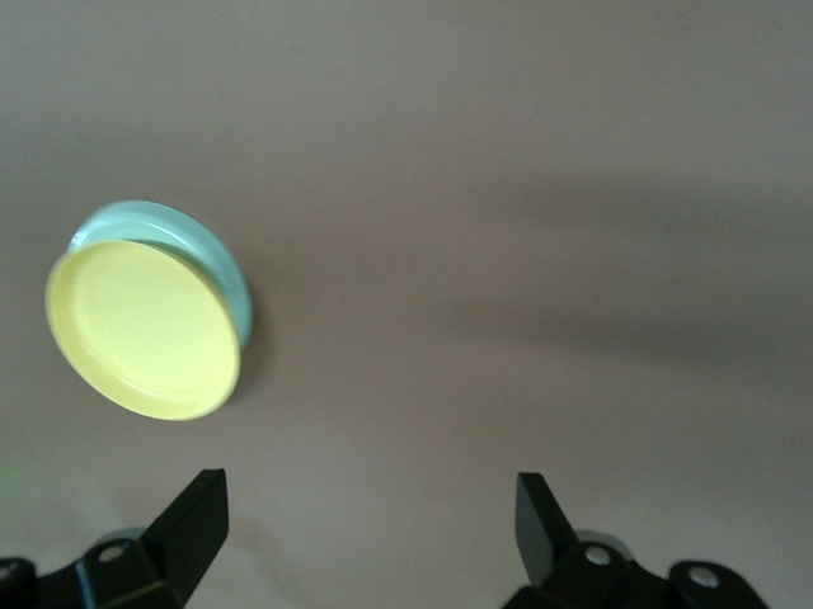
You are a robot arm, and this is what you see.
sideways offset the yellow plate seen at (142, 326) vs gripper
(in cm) left: 23.3cm
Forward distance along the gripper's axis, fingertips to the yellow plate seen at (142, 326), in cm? 29.3cm
